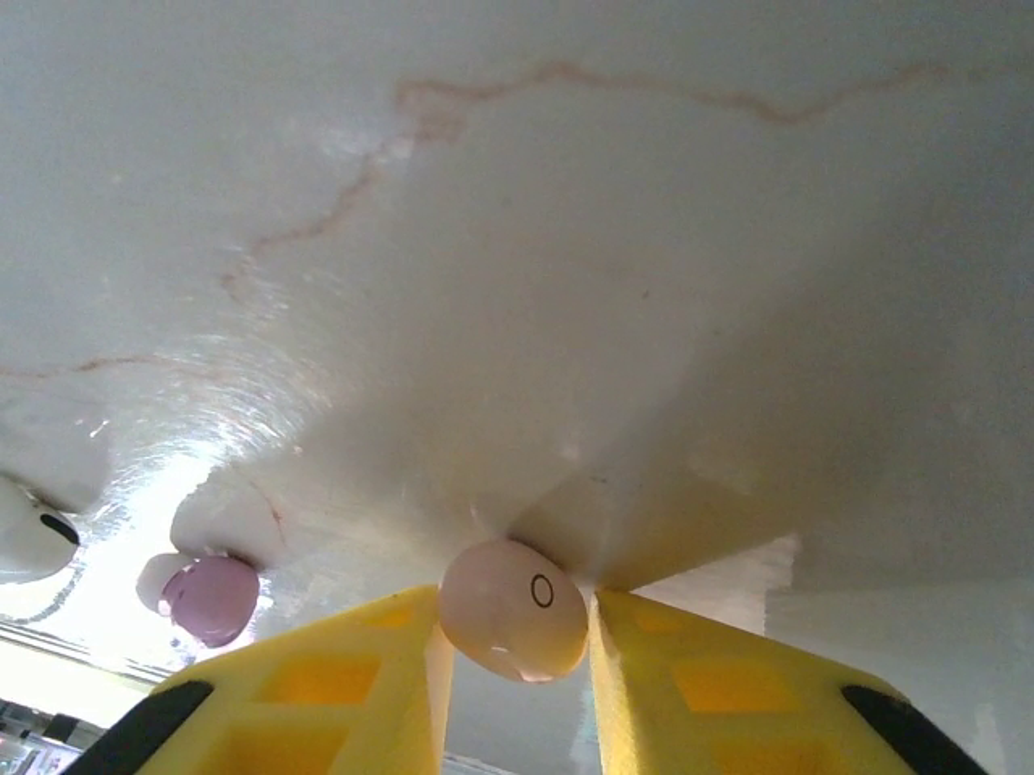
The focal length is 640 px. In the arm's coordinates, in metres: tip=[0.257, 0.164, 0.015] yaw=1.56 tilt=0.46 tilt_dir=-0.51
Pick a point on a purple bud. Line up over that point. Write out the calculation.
Purple bud: at (207, 594)
Going straight down, the gripper lands at: (527, 594)
Gap right in the picture ≈ -0.057 m
Gap up in the picture ≈ -0.016 m
Picture right, in the arm's axes = (cos(yaw), sin(yaw)) = (cos(1.56), sin(1.56)) = (0.011, 1.000)
Picture up, in the arm's axes = (-sin(yaw), cos(yaw)) = (-1.000, 0.011)
Move = gap right × picture right + gap up × picture up = -0.057 × (0.011, 1.000) + (-0.016) × (-1.000, 0.011) = (0.015, -0.057) m
Target = tip + move = (0.257, 0.164) + (0.015, -0.057) = (0.272, 0.107) m
Length of the move = √(0.015² + (-0.057)²) = 0.059 m
Lined up already (within 0.02 m)? 0.059 ≥ 0.02, so no
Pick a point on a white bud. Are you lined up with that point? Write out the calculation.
White bud: at (29, 541)
Going straight down, the gripper lands at: (527, 594)
Gap right in the picture ≈ -0.093 m
Gap up in the picture ≈ -0.013 m, after correcting for the viewing angle (in raw pixels, the point is above the landing spot)
Picture right, in the arm's axes = (cos(yaw), sin(yaw)) = (cos(1.56), sin(1.56)) = (0.011, 1.000)
Picture up, in the arm's axes = (-sin(yaw), cos(yaw)) = (-1.000, 0.011)
Move = gap right × picture right + gap up × picture up = -0.093 × (0.011, 1.000) + (-0.013) × (-1.000, 0.011) = (0.012, -0.093) m
Target = tip + move = (0.257, 0.164) + (0.012, -0.093) = (0.269, 0.071) m
Length of the move = √(0.012² + (-0.093)²) = 0.094 m
Lined up (within 0.02 m)? 0.094 ≥ 0.02, so no
